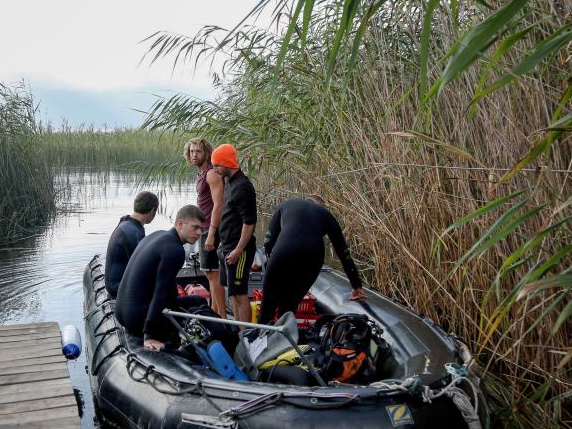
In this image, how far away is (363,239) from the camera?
6096 mm

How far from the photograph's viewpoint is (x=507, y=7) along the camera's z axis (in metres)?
1.61

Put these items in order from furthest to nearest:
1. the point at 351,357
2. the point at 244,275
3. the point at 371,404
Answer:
the point at 244,275
the point at 351,357
the point at 371,404

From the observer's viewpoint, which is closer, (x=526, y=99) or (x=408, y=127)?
(x=526, y=99)

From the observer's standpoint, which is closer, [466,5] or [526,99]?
[526,99]

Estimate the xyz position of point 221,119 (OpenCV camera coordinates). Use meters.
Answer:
(-0.70, -1.02, 7.42)

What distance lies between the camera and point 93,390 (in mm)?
4497

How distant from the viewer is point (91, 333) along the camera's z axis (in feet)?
16.4

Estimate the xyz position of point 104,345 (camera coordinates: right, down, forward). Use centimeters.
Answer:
(-119, 86, 443)

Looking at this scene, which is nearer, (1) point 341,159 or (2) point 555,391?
(2) point 555,391

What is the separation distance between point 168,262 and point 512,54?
2.16 m

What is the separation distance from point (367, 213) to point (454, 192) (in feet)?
3.52

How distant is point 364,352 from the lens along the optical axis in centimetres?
389

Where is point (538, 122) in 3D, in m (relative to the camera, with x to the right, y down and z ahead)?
(1.19, -0.44, 3.42)

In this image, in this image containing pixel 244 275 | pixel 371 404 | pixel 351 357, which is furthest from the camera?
pixel 244 275

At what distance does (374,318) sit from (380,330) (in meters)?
0.22

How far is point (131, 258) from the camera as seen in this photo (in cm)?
432

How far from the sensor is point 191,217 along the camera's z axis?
4.20m

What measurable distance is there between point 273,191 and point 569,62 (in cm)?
471

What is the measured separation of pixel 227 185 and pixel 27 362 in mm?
1865

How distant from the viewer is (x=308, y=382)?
3.73 metres

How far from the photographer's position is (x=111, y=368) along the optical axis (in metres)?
4.11

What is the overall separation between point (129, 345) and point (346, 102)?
105 inches
